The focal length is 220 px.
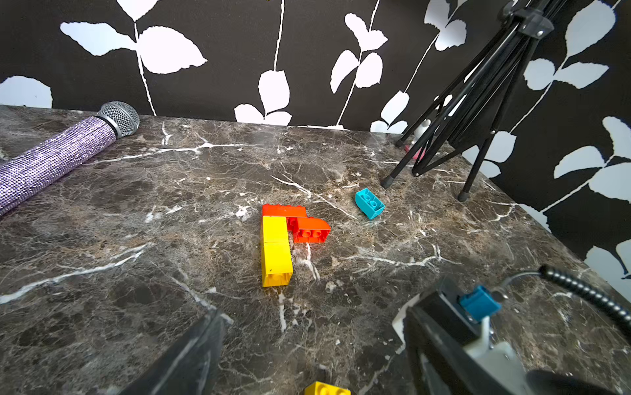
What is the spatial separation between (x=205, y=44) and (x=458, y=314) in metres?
0.508

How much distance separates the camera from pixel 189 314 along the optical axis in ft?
0.745

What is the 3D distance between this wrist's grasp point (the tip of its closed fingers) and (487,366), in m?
0.113

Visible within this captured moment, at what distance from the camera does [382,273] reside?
32.6 centimetres

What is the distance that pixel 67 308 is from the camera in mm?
204

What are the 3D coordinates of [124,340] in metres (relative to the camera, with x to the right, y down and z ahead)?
(-0.168, 0.126, 0.200)

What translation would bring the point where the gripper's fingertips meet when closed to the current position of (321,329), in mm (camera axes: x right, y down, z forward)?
(13, 96, 157)

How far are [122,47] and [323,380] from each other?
54.1 centimetres

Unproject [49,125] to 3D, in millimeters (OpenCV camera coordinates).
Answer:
(-403, -95, 341)

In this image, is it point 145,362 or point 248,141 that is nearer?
point 145,362

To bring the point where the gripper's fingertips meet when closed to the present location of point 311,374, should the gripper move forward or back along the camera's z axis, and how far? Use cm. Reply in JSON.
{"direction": "forward", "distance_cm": 12.6}

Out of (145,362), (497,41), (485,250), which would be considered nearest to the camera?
(145,362)

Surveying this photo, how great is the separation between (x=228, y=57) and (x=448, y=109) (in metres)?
0.422

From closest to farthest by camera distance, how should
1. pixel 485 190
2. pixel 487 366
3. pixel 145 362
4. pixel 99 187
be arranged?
pixel 487 366 < pixel 145 362 < pixel 99 187 < pixel 485 190

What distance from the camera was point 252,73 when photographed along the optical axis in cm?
46.7

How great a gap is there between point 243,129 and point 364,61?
326 millimetres

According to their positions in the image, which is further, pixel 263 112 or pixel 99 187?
pixel 263 112

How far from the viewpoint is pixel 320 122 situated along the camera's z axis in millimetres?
606

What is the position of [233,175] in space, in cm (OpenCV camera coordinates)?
(-13.0, -2.5, 37.6)

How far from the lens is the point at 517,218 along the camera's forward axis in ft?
1.782

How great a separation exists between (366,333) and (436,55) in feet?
2.097

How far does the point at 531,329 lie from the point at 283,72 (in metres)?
0.607

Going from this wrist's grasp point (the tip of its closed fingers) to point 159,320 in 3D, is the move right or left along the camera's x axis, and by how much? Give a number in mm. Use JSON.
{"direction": "left", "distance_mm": 148}

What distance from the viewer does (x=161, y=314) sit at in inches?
8.67

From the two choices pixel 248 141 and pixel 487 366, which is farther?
pixel 248 141

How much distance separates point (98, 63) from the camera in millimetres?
373

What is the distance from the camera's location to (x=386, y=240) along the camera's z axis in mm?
373
